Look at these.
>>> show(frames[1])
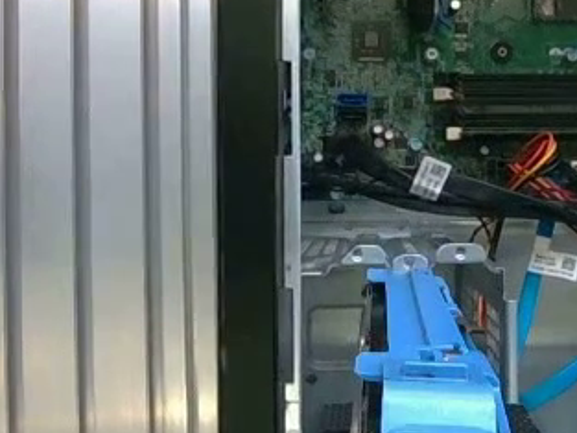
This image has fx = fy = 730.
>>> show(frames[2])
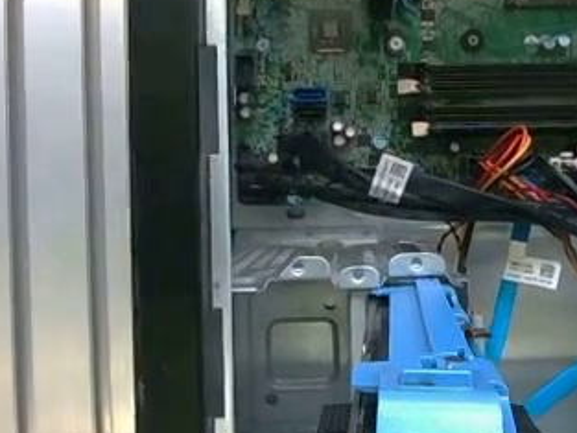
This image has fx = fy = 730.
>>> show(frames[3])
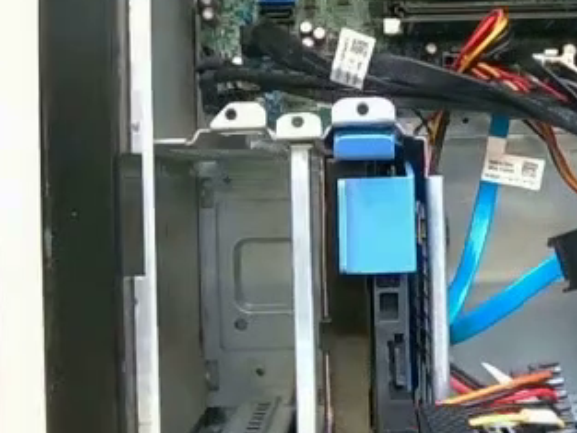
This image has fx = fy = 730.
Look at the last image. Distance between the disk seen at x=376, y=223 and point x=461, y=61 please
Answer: 104 mm.
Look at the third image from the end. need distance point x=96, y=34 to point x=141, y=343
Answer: 178 mm.
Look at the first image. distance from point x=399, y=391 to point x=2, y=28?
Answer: 383 mm.
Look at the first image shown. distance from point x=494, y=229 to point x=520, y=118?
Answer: 71 mm.
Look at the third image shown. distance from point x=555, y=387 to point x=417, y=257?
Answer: 61 mm.
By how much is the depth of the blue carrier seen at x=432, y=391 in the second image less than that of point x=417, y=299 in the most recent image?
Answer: 90 mm.
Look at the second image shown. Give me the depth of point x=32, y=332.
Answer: 403 mm.
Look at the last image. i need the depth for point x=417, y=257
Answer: 206 mm.
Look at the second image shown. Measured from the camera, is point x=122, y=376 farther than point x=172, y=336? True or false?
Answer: True.
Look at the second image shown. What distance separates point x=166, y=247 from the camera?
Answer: 211 mm.
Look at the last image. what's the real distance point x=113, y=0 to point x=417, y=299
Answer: 116 mm.
